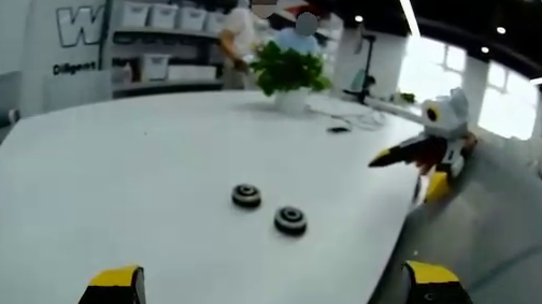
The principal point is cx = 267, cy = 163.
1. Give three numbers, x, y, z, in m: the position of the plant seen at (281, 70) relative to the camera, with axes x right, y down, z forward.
0.048, -0.382, 0.886
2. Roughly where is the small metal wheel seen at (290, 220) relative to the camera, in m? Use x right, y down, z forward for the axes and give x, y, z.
0.027, 0.072, 0.280
